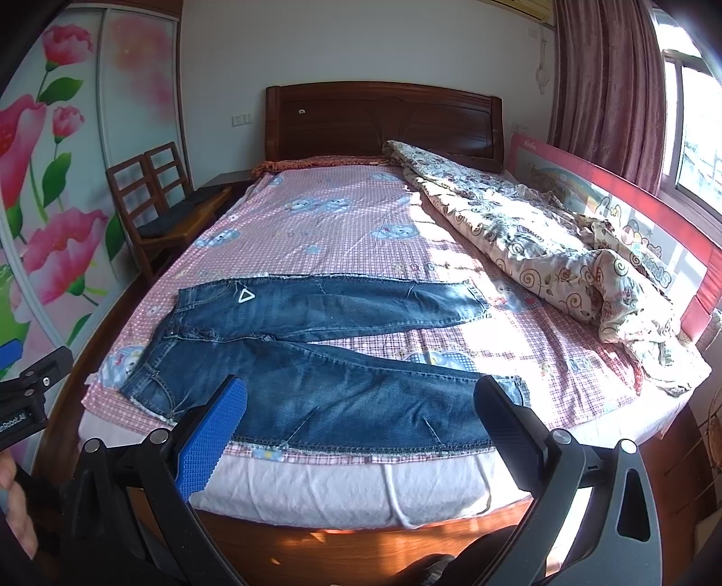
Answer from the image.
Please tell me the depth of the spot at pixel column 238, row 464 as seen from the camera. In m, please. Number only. 0.352
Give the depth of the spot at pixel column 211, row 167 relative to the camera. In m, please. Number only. 1.915
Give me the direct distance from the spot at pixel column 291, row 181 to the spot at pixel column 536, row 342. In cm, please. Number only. 135.7
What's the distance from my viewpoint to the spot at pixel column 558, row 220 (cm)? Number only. 104.4
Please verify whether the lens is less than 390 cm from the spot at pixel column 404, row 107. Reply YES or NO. YES
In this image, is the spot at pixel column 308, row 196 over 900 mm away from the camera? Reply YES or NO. YES
